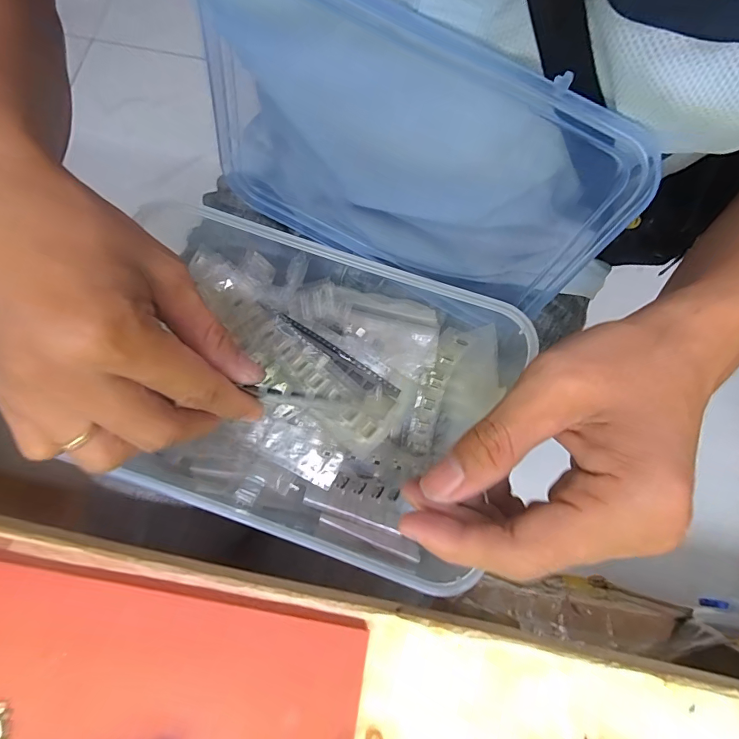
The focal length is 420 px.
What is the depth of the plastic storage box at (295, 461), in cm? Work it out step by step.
Edge pixels: (133, 216), (536, 347)
Actual size ≈ 26.9 cm
Size in pixels = √((536 − 133)² + (347 − 216)²) = 424 px
Depth = focal length × actual size ÷ size in pixels = 420 × 26.9 ÷ 424 = 26.6 cm
